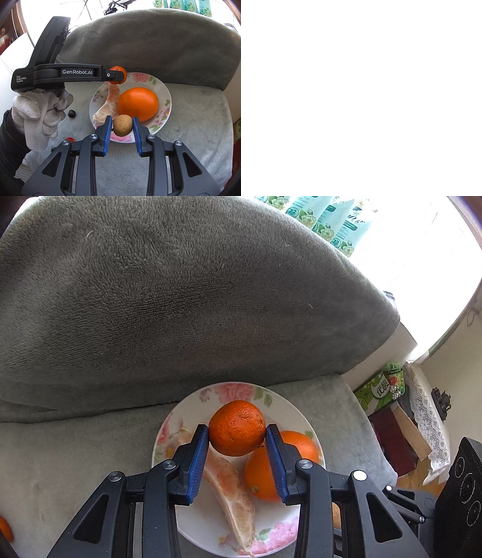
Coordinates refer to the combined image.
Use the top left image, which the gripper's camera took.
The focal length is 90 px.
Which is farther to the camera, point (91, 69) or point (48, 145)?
point (48, 145)

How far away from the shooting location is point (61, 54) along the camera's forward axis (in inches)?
9.61

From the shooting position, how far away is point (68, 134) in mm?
205

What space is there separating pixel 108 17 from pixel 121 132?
22.3cm

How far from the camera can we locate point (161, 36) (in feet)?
0.483

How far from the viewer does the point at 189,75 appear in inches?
7.47

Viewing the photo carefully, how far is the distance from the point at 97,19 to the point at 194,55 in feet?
0.778

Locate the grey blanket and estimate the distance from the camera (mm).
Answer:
(195, 120), 146 mm

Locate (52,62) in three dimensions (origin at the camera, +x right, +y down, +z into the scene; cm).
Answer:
(-9.2, -4.4, 9.4)

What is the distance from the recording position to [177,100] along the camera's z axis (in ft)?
0.631

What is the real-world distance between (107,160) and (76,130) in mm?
110

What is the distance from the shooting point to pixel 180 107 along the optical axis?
7.01 inches

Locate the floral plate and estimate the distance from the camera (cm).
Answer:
(164, 92), 18.6 cm

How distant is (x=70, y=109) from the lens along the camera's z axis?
24.0 cm

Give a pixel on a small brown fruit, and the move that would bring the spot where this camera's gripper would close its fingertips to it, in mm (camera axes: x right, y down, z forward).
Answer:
(122,125), offset (1, 1, -19)

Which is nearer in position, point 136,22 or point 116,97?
point 136,22

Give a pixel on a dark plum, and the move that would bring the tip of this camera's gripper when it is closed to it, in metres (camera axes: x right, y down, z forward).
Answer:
[71,113], offset (-0.140, 0.015, 0.102)

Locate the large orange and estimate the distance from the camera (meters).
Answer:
[138, 103], 0.146 meters

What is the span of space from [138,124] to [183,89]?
18.6 cm

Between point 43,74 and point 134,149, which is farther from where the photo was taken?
point 134,149

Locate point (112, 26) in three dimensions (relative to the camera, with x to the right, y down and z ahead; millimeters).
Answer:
(-18, -148, 158)

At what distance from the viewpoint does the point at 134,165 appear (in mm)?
131

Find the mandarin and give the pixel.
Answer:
[117,68]
